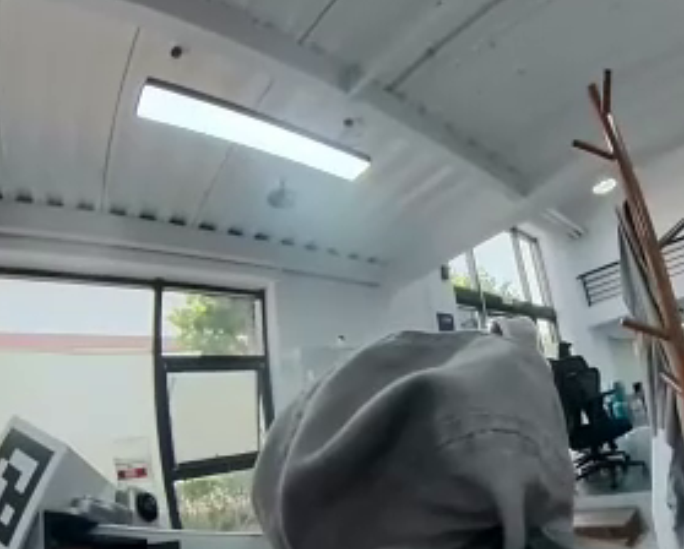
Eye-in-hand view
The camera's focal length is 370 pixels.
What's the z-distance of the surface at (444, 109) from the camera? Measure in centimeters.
Depth: 226.5 centimeters.
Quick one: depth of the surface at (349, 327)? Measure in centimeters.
I'd say 402.5 centimeters.
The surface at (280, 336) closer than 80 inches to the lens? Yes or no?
No
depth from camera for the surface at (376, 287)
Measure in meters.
Approximately 4.360 meters.
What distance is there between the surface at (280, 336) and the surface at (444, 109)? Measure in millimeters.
My estimate is 2424 millimeters.
